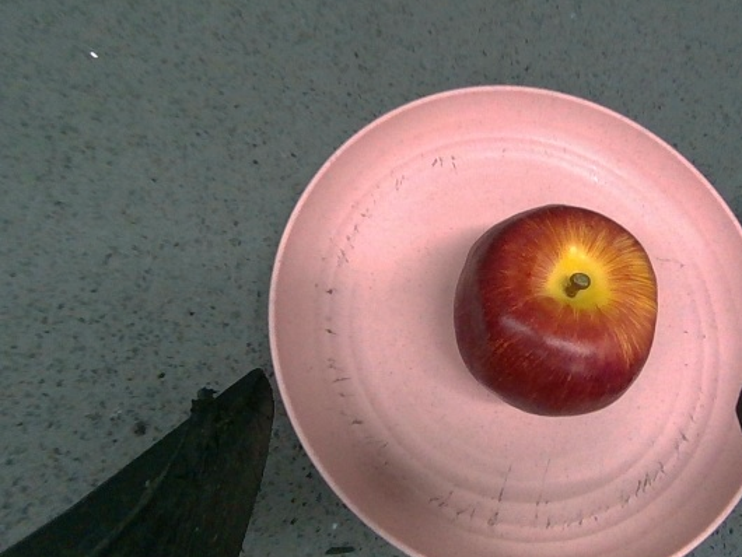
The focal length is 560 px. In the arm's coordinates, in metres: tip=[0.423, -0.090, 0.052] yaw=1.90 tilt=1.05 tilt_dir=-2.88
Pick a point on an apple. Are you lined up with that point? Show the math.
Apple: pixel (555, 297)
Spot straight below the gripper: (427, 507)
Offset right in the picture ≈ 0.034 m
Offset up in the picture ≈ 0.057 m
Picture right, in the arm's axes = (cos(yaw), sin(yaw)) = (cos(1.90), sin(1.90)) = (-0.323, 0.946)
Picture up, in the arm's axes = (-sin(yaw), cos(yaw)) = (-0.946, -0.323)
Move = offset right · picture right + offset up · picture up = 0.034 · (-0.323, 0.946) + 0.057 · (-0.946, -0.323) = (-0.065, 0.014) m
Target = tip + move = (0.423, -0.090) + (-0.065, 0.014) = (0.358, -0.076) m
Distance to move = √((-0.065)² + 0.014²) = 0.066 m
Lined up (within 0.02 m)? 0.066 ≥ 0.02, so no
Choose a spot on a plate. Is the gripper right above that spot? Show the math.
Plate: pixel (506, 497)
Spot straight below the gripper: (427, 507)
Offset right in the picture ≈ 0.034 m
Offset up in the picture ≈ 0.006 m
Picture right, in the arm's axes = (cos(yaw), sin(yaw)) = (cos(1.90), sin(1.90)) = (-0.323, 0.946)
Picture up, in the arm's axes = (-sin(yaw), cos(yaw)) = (-0.946, -0.323)
Move = offset right · picture right + offset up · picture up = 0.034 · (-0.323, 0.946) + 0.006 · (-0.946, -0.323) = (-0.017, 0.030) m
Target = tip + move = (0.423, -0.090) + (-0.017, 0.030) = (0.406, -0.060) m
Distance to move = √((-0.017)² + 0.030²) = 0.034 m
Lined up (within 0.02 m)? 0.034 ≥ 0.02, so no
